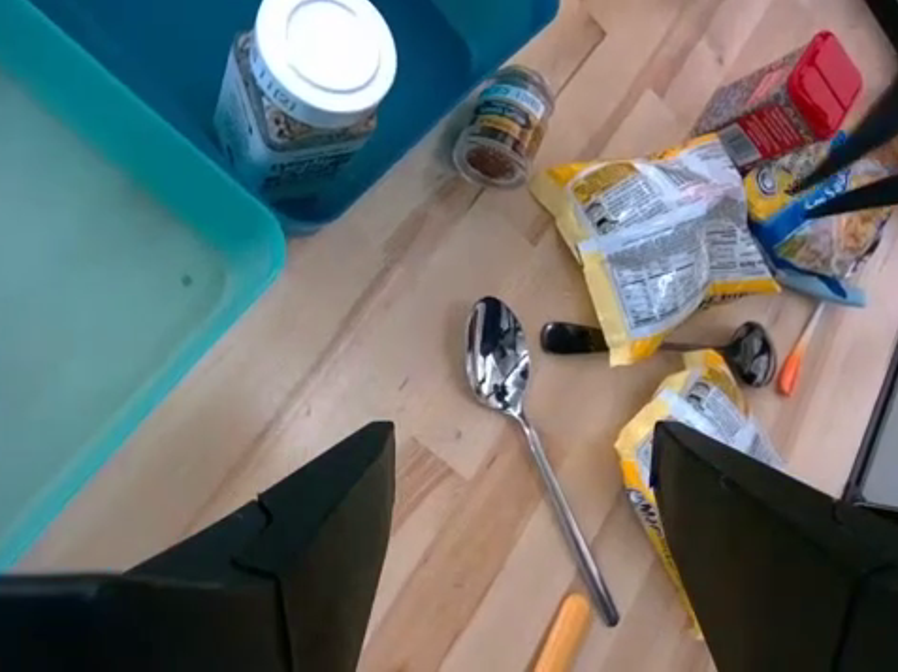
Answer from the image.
Sweeping a vertical line from the image's left edge toward its right, would it reach the small spice jar at pixel (503, 123) before the white-lidded jar at pixel (309, 89)?

no

If the white-lidded jar at pixel (309, 89) slid sideways at a constant speed, which way, left or right, would get it out of the photo later?

right

